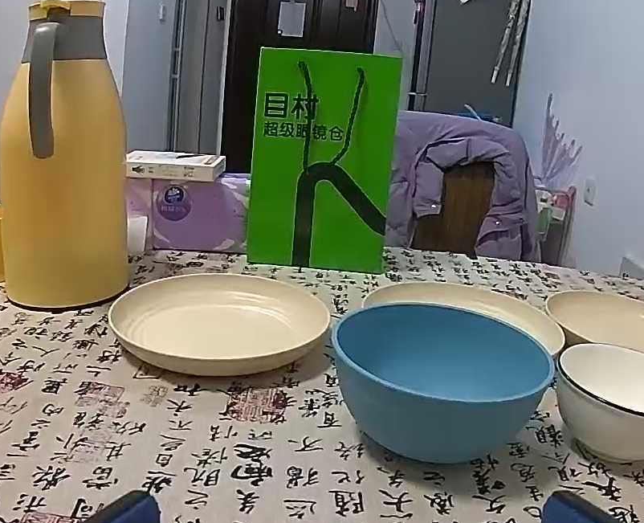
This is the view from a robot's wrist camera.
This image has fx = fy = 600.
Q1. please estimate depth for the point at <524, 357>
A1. roughly 42.0 cm

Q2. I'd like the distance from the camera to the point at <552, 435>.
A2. roughly 43.1 cm

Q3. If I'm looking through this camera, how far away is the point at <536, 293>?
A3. roughly 77.4 cm

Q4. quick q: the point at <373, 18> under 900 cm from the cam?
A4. yes

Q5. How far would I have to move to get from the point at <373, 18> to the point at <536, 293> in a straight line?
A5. roughly 462.9 cm

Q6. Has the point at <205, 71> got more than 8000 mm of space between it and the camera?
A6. no

